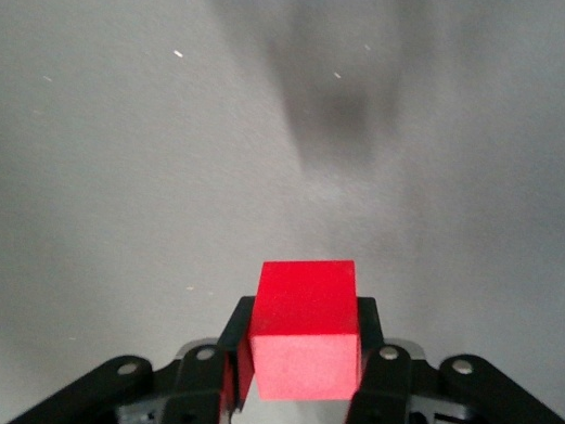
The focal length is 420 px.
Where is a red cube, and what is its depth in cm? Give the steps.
Position in the image: (305, 319)
Edges: (303, 261), (306, 399)
Apparent span = √((306 - 303)² + (399 - 261)²) = 138 px
Actual span ≈ 4.6 cm
Depth = focal length · actual span / apparent span = 420 · 4.6 / 138 = 14.0 cm
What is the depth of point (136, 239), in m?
0.240
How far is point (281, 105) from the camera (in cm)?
19.6
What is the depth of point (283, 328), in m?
0.131
